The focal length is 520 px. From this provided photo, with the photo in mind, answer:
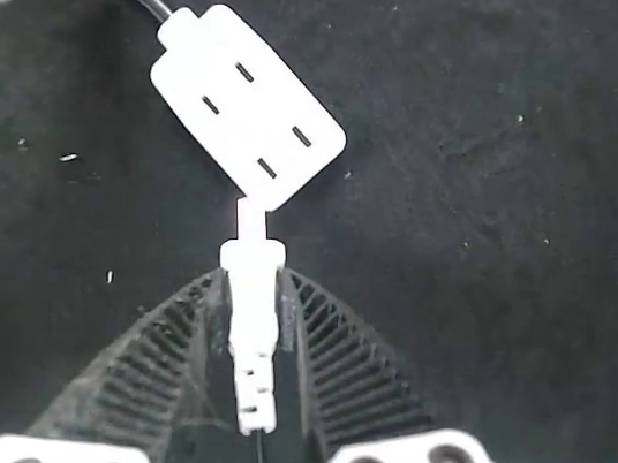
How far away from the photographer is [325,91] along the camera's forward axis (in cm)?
15.1

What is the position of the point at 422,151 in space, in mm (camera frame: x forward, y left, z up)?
(156, -33, 24)

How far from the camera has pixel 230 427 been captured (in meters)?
0.171

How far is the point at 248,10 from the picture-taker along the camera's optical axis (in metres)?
0.144

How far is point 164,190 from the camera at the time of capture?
0.507ft

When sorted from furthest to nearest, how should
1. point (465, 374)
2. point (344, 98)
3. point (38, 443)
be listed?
point (465, 374) → point (344, 98) → point (38, 443)

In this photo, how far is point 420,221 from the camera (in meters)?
0.161

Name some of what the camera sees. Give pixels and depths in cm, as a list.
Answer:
- small white two-prong plug [254, 348]: 12.4 cm
- white outlet block [248, 111]: 13.0 cm

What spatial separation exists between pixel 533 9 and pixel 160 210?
0.397 ft

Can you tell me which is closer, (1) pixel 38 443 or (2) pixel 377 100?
(1) pixel 38 443

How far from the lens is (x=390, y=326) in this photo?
6.60 inches

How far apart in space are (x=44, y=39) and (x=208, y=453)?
0.449 feet

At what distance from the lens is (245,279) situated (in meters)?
0.125

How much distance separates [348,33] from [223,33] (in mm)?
38

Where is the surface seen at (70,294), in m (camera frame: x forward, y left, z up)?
(0.160, 0.074, -0.020)

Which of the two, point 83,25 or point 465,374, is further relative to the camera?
point 465,374

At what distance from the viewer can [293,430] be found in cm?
17.0

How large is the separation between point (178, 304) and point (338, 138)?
0.185 ft
